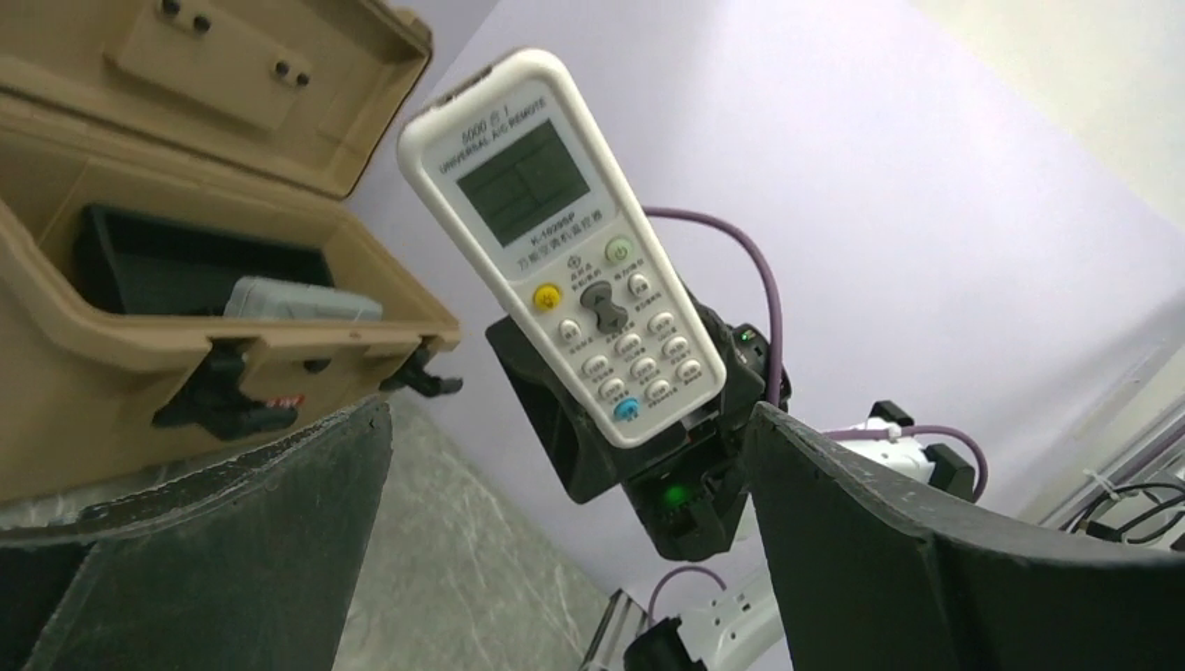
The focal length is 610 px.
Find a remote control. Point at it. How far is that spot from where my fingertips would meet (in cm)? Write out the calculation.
Where the fingertips would meet: at (566, 410), depth ≈ 14.9 cm
Remote control: at (507, 167), depth ≈ 15.4 cm
Ahead = object depth - fingertip depth = 15.4 - 14.9 = 0.5 cm
Right of the fingertips ≈ -1.5 cm
Down from the fingertips ≈ -6.1 cm
Straight-line distance = sqrt(ahead^2 + right^2 + down^2) = sqrt(0.5^2 + (-1.5)^2 + (-6.1)^2) = 6.3 cm
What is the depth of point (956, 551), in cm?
6.4
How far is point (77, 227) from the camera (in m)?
0.493
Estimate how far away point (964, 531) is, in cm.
7.2
